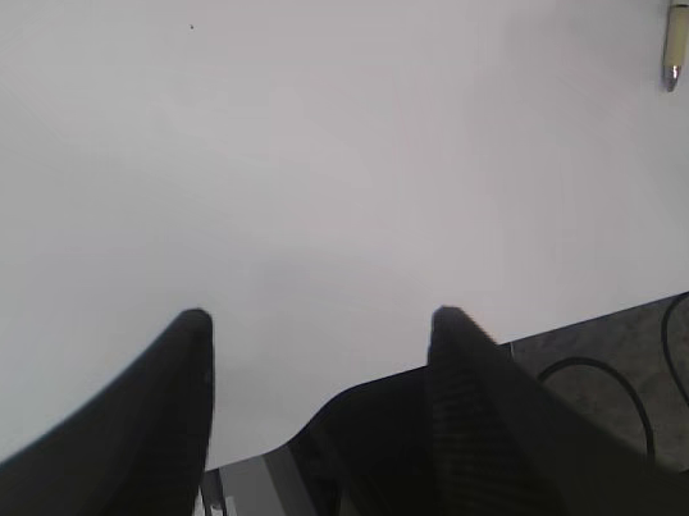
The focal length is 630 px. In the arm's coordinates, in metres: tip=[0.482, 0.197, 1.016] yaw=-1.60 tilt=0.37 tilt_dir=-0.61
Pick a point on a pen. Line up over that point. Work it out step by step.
Pen: pixel (678, 45)
Spot straight below the gripper: (227, 216)
Gap right in the picture ≈ 0.288 m
Gap up in the picture ≈ 0.107 m
Picture right, in the arm's axes = (cos(yaw), sin(yaw)) = (cos(-1.60), sin(-1.60)) = (-0.029, -1.000)
Picture up, in the arm's axes = (-sin(yaw), cos(yaw)) = (1.000, -0.029)
Move = gap right · picture right + gap up · picture up = 0.288 · (-0.029, -1.000) + 0.107 · (1.000, -0.029) = (0.099, -0.291) m
Target = tip + move = (0.482, 0.197) + (0.099, -0.291) = (0.581, -0.094) m
Distance to move = √(0.099² + (-0.291)²) = 0.307 m
Lined up before moving (within 0.02 m)? 0.307 ≥ 0.02, so no
